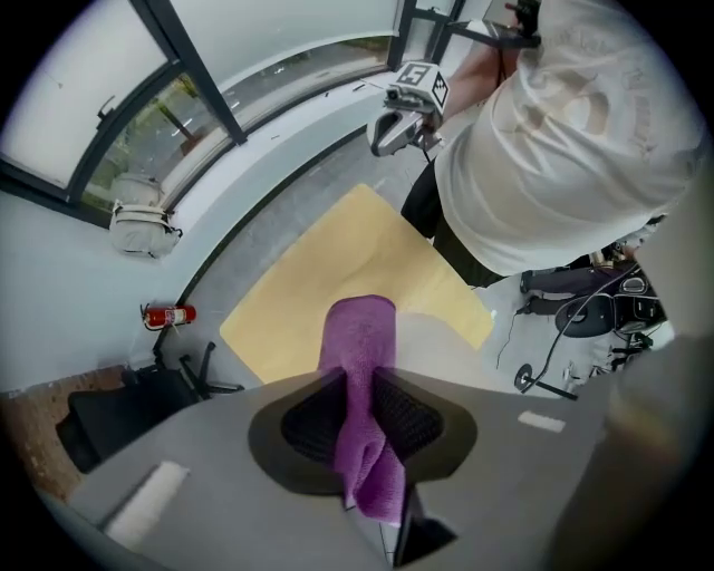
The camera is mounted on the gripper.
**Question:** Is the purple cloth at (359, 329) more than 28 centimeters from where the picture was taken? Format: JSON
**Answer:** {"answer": false}

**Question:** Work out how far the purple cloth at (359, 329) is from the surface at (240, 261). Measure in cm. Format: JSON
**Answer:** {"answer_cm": 135.3}

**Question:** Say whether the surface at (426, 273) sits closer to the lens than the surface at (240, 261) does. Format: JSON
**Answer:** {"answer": true}

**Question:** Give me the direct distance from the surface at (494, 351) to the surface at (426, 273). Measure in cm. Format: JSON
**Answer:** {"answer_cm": 142.2}

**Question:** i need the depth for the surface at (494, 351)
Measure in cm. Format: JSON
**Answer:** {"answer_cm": 119.1}

